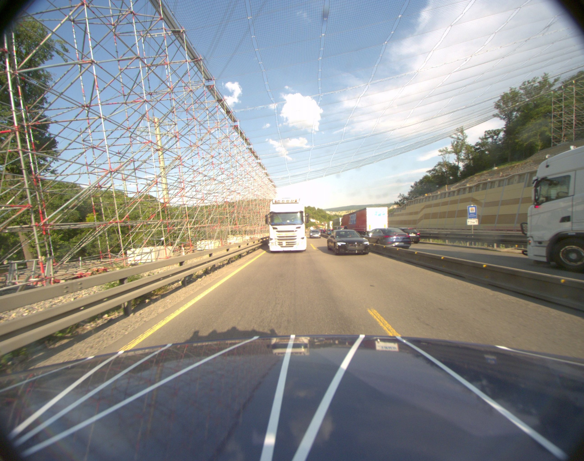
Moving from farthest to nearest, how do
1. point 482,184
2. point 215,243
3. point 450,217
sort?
point 450,217, point 482,184, point 215,243

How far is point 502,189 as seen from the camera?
179 feet

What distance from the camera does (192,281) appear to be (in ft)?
22.2

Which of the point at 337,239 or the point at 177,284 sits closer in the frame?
the point at 177,284

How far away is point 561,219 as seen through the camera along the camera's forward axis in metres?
6.39

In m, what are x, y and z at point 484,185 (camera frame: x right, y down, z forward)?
(56.91, -14.01, 60.84)

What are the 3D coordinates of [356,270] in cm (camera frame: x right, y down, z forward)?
(247, 145, 799)

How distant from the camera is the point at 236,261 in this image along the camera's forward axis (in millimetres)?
11499

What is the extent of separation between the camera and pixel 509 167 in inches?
2618

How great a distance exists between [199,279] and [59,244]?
22.7 meters

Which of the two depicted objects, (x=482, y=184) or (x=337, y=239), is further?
(x=482, y=184)

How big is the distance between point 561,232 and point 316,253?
10.1 meters

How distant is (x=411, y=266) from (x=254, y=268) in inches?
257

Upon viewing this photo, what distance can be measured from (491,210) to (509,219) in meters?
6.12

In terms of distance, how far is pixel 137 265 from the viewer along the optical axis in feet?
36.8

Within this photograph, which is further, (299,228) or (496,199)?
(496,199)

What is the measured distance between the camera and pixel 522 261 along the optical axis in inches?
347

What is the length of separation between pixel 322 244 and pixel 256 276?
14.4 metres

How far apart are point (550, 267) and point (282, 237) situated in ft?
37.6

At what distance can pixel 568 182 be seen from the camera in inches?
250

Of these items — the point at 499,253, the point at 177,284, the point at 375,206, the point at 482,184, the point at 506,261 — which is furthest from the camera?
the point at 482,184

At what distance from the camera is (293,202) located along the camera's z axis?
1456 centimetres

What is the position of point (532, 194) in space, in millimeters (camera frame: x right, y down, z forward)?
(8036, -1297, 6871)
